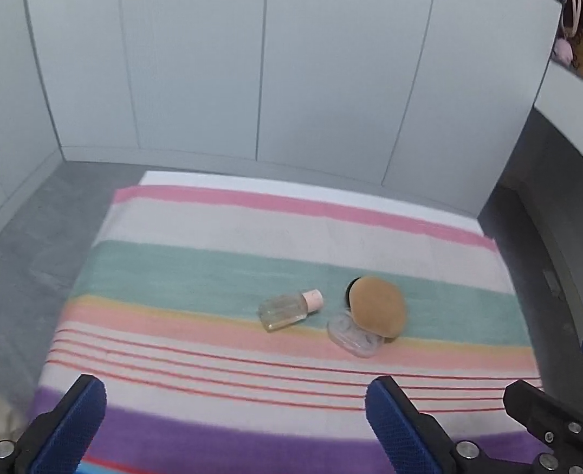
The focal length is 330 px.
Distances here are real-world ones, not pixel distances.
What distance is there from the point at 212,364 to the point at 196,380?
21 millimetres

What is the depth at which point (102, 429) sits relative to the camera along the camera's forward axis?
8.10 inches

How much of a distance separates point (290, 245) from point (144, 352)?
0.659ft

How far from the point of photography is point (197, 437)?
22.1cm

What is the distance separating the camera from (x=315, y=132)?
42.61 inches

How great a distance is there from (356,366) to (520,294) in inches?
44.75

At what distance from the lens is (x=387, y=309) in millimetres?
307

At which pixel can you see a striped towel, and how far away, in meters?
(238, 441), 0.226 meters

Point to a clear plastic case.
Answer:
(355, 340)

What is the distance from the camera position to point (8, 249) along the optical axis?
84.1 centimetres

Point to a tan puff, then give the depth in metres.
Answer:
[380,314], 0.302 metres

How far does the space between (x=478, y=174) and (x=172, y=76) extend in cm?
110.7

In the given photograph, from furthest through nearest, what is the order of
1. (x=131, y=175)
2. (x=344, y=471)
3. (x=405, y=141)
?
(x=131, y=175), (x=405, y=141), (x=344, y=471)

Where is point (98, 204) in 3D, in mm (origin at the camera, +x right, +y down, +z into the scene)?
(-675, -137, 1042)

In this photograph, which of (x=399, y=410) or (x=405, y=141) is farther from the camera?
(x=405, y=141)

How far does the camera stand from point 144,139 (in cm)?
115.4

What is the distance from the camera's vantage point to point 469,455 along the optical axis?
0.206ft

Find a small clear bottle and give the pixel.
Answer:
[287,312]

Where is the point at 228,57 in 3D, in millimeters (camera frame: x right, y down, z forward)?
(-169, -567, 923)

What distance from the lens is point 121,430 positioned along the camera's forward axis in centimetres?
21.0

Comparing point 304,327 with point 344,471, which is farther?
point 304,327
